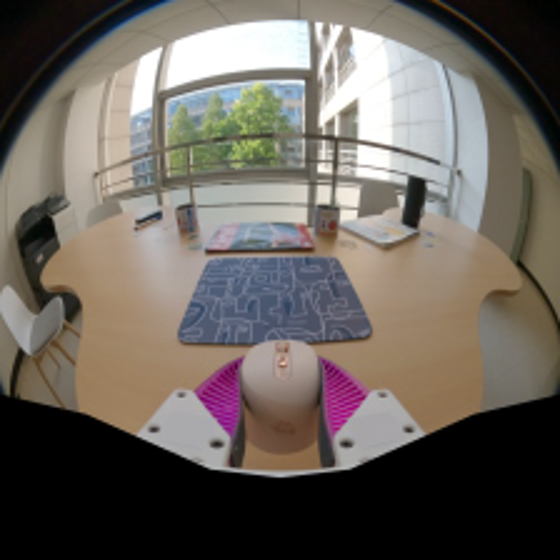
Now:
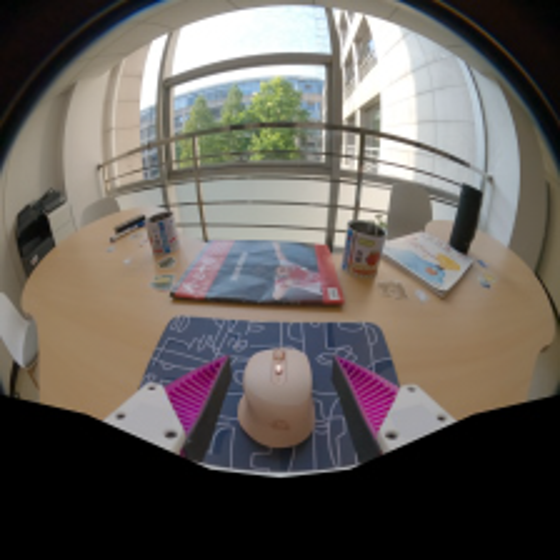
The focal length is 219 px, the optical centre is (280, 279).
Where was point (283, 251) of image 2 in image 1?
[275, 227]
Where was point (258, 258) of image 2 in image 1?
[259, 230]
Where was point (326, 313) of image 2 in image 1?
[304, 253]
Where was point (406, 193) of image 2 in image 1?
[374, 190]
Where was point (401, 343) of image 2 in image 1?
[351, 266]
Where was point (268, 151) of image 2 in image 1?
[251, 159]
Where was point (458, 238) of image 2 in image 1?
[407, 216]
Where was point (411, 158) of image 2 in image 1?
[383, 160]
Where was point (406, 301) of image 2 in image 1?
[356, 249]
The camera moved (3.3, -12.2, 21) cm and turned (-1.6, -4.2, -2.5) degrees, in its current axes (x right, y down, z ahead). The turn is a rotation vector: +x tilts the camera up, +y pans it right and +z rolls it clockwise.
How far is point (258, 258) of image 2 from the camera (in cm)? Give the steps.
Match in image 1: (259, 230)
Lens distortion: small
Without the rotation = (259, 230) rotated by (1.6, 4.2, 2.5) degrees = (277, 223)
Parallax in y = 223 - 258 = -35 px
Pixels from centre = 223 - 279 = -56 px
Depth = (focal length · move down - pixels from centre · move ahead) / parallax = (219 · (-12.2) - (-56) · 21) / (-35) = (-2671.8 - (-1176)) / (-35) = -1495.8 / (-35) = 42.7 cm
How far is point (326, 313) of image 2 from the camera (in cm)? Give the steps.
Match in image 1: (304, 253)
Lens distortion: small
Without the rotation = (304, 253) rotated by (1.6, 4.2, 2.5) degrees = (322, 248)
Parallax in y = 248 - 313 = -65 px
Pixels from centre = 248 - 279 = -31 px
Depth = (focal length · move down - pixels from centre · move ahead) / parallax = (219 · (-12.2) - (-31) · 21) / (-65) = (-2671.8 - (-651)) / (-65) = -2020.8 / (-65) = 31.1 cm
